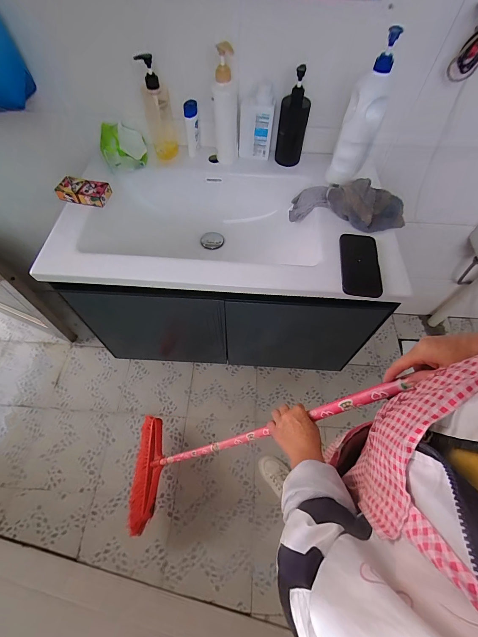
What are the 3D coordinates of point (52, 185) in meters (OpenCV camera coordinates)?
(-0.634, -0.453, 0.987)

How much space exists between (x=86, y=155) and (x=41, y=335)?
92.6 centimetres

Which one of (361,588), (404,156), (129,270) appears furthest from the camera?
(404,156)

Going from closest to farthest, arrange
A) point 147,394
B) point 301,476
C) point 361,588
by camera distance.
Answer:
point 361,588, point 301,476, point 147,394

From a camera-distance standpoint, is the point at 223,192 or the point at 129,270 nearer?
the point at 129,270

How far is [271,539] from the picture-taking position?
106.1 cm

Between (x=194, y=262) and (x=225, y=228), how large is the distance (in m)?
0.34

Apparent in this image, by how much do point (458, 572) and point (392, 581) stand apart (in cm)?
6.4

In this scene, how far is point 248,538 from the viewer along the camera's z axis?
106.1 cm

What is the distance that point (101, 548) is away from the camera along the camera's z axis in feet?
3.32

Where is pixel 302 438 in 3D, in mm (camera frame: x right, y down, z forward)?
(106, 201, 485)

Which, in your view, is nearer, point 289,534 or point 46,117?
point 289,534

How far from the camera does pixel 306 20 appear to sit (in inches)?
21.24

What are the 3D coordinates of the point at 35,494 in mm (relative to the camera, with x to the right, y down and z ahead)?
(-758, 654, 1081)

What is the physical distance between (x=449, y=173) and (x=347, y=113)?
0.59 metres

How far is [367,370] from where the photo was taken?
1.45m

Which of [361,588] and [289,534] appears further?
[289,534]

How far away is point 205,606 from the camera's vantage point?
94.4 centimetres

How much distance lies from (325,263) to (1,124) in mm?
963

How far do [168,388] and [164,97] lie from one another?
1061mm

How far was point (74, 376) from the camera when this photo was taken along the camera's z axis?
1.32 m

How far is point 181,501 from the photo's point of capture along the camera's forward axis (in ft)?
3.61

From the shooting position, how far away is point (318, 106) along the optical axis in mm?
756
